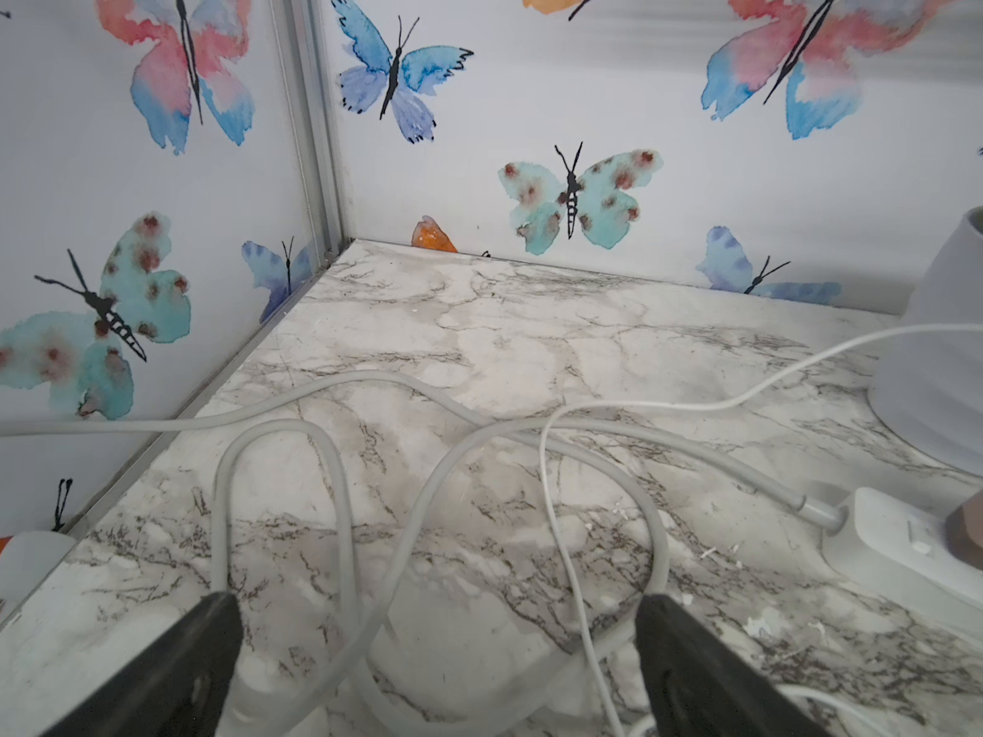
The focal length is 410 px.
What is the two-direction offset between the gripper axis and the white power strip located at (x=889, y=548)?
0.215 meters to the right, 0.068 meters down
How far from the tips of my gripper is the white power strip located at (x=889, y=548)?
0.238 meters
